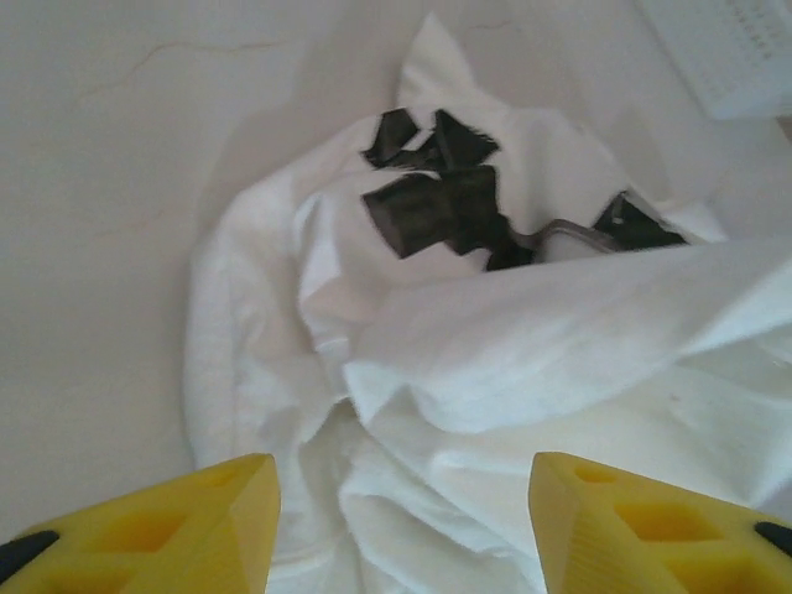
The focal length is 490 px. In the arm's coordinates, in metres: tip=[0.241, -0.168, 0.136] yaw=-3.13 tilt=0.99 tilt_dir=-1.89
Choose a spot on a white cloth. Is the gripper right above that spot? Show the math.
White cloth: pixel (438, 371)
Where the gripper would land: (290, 504)
Error right in the picture ≈ 0.023 m
Error up in the picture ≈ 0.032 m
Picture right, in the arm's axes = (cos(yaw), sin(yaw)) = (cos(-3.13), sin(-3.13)) = (-1.000, -0.012)
Picture up, in the arm's axes = (-sin(yaw), cos(yaw)) = (0.012, -1.000)
Move = error right × picture right + error up × picture up = 0.023 × (-1.000, -0.012) + 0.032 × (0.012, -1.000) = (-0.023, -0.032) m
Target = tip + move = (0.241, -0.168) + (-0.023, -0.032) = (0.218, -0.200) m
Length of the move = √((-0.023)² + (-0.032)²) = 0.039 m
Lined up (within 0.02 m)? 0.039 ≥ 0.02, so no
